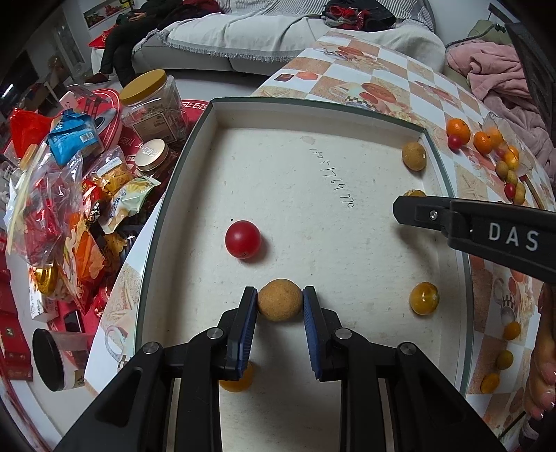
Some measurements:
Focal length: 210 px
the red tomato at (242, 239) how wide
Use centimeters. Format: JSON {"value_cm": 2.2}
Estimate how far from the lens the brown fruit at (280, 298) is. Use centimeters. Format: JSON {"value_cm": 10.8}
